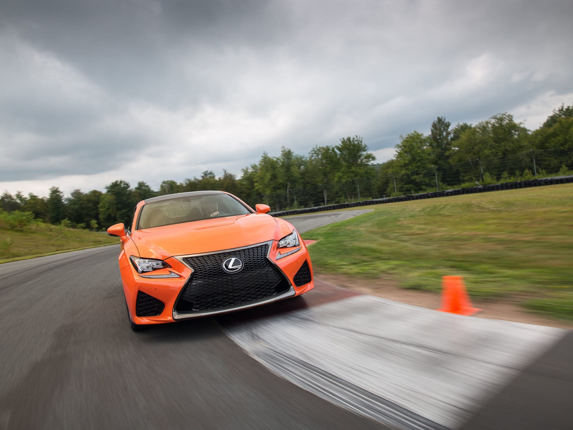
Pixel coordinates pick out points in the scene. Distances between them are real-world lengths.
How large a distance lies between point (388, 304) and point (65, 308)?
13.1 ft

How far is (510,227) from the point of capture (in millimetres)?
6918

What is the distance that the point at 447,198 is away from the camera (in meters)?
21.6

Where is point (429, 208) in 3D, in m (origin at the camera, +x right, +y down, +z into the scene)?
(4.54, -0.20, 12.37)

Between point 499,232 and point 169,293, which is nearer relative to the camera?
point 169,293

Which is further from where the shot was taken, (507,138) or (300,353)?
(507,138)

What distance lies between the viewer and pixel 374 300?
369 centimetres

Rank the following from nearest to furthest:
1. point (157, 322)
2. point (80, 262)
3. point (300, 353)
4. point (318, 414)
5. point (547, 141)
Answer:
point (318, 414) < point (300, 353) < point (157, 322) < point (80, 262) < point (547, 141)

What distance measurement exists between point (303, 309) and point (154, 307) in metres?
1.35

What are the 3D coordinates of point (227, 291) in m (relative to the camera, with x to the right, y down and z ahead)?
(-0.47, 0.61, 3.05)

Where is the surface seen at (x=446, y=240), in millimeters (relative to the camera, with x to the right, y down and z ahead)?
(2758, 448, 6725)

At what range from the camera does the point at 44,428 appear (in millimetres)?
1969

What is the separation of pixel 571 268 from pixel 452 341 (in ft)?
8.34

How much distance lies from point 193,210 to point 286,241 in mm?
1677

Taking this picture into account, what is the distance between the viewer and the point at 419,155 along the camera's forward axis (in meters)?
73.6

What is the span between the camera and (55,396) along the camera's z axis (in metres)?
2.34

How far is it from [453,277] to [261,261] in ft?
7.95

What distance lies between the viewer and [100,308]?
183 inches

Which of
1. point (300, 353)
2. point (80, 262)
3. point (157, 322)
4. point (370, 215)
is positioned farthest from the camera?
point (370, 215)

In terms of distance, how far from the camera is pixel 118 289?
5.89m

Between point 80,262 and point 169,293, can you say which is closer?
point 169,293

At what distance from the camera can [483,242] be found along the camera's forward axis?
6121mm

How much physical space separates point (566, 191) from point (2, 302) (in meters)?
15.3
